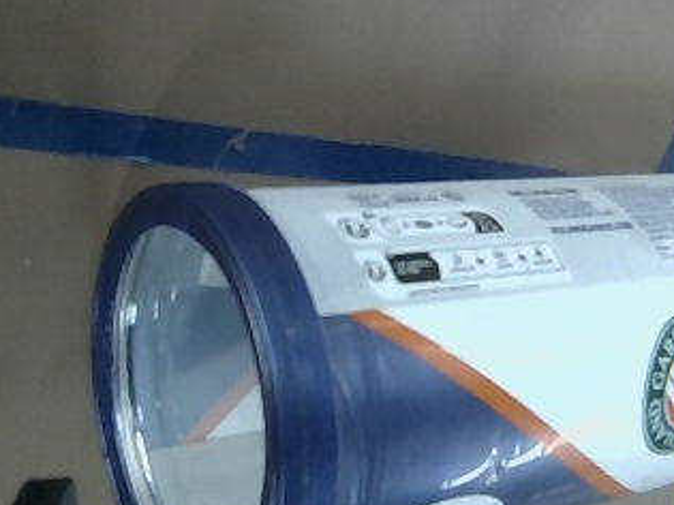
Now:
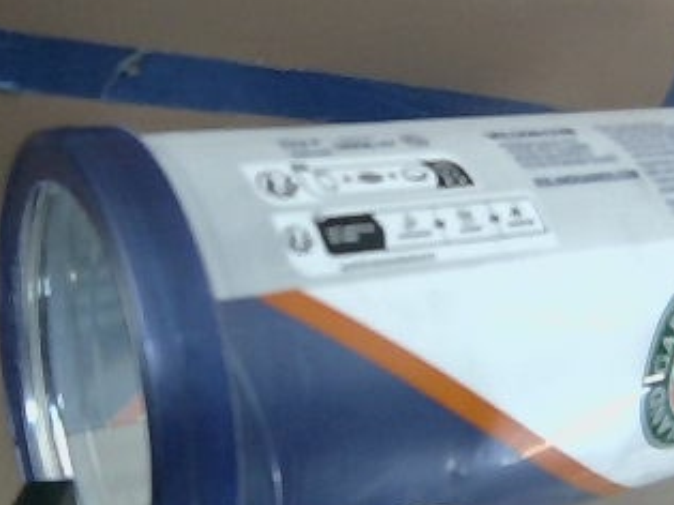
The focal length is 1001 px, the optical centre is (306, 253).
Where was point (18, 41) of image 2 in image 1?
[153, 124]
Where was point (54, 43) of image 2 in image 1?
[180, 126]
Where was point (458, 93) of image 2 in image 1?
[491, 162]
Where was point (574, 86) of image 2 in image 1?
[584, 155]
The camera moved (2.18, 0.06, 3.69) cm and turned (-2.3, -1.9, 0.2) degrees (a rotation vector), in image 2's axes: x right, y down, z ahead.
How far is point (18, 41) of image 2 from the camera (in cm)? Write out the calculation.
Same point in image 1: (153, 124)
Lens distortion: small
Corrected for the turn = (153, 124) rotated by (2.3, 1.9, -0.2) degrees = (185, 84)
Shift in x = 185 - 18 = 167 px
Pixels from centre = 185 - 306 = -121 px
Depth = (focal length * move right - pixels from centre * move ahead) / shift = (1001 * 2.18 - (-121) * 3.69) / 167 = (2182.18 - (-446.49)) / 167 = 2628.67 / 167 = 15.7 cm
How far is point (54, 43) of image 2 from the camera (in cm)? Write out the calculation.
Same point in image 1: (180, 126)
Lens distortion: small
Corrected for the turn = (180, 126) rotated by (2.3, 1.9, -0.2) degrees = (212, 86)
Shift in x = 212 - 54 = 158 px
Pixels from centre = 212 - 306 = -94 px
Depth = (focal length * move right - pixels from centre * move ahead) / shift = (1001 * 2.18 - (-94) * 3.69) / 158 = (2182.18 - (-346.86)) / 158 = 2529.04 / 158 = 16.0 cm
